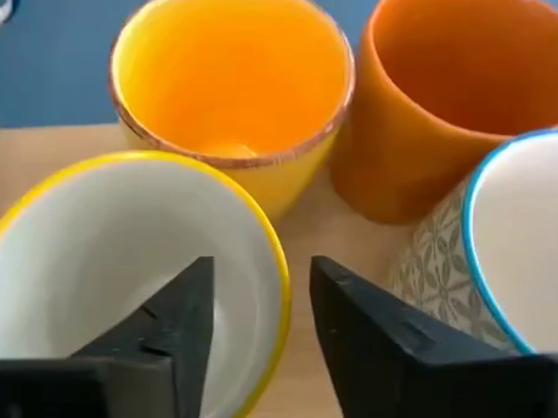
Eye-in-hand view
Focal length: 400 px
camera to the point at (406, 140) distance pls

16.0 cm.

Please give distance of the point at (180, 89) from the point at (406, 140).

9.8 cm.

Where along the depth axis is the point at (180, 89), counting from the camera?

17.3 cm.

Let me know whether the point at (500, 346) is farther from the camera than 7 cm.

Yes.

